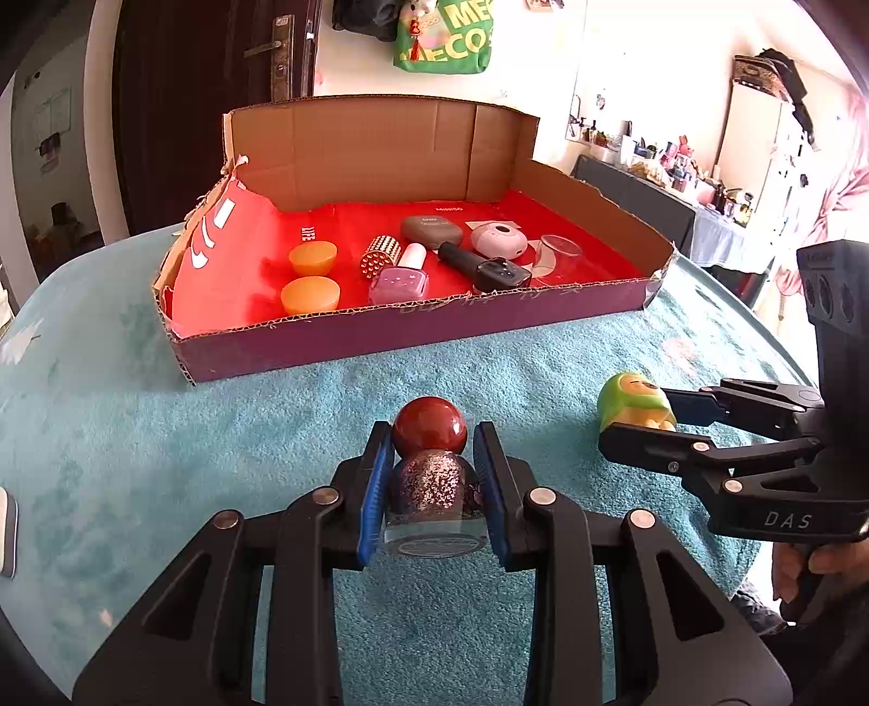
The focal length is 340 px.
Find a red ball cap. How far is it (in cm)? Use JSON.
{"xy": [429, 432], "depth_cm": 10.5}
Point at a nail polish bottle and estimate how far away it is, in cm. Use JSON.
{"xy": [432, 478], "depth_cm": 8.9}
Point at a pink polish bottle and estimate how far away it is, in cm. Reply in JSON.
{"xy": [402, 277], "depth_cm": 21.0}
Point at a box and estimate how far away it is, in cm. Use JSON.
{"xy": [413, 332], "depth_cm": 18.0}
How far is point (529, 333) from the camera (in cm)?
21.9
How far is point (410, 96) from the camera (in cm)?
29.6
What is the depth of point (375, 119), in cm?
30.5
